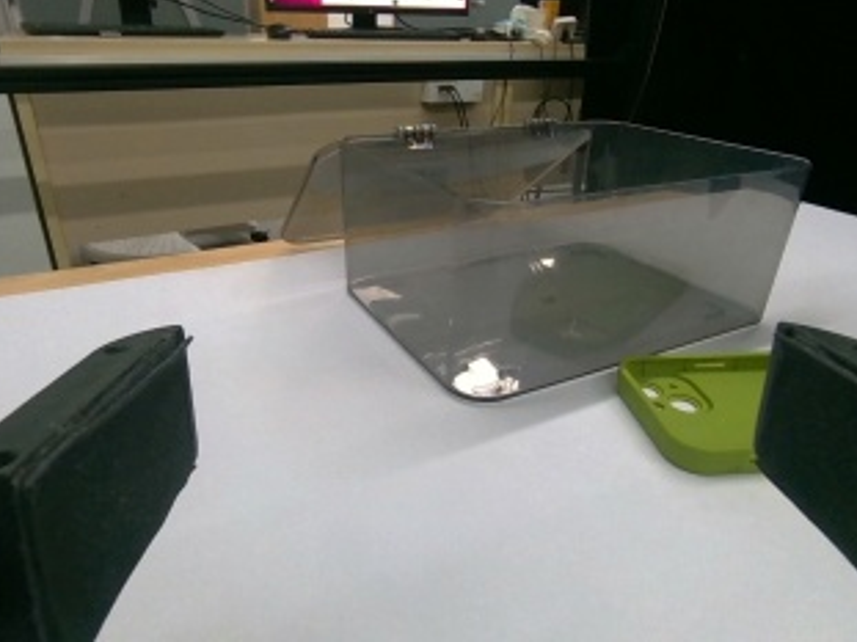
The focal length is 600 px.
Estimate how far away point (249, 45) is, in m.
1.34
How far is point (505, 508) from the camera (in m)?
0.22
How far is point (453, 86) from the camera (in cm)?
160.7
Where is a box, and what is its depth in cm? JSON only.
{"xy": [569, 246], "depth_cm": 26.7}
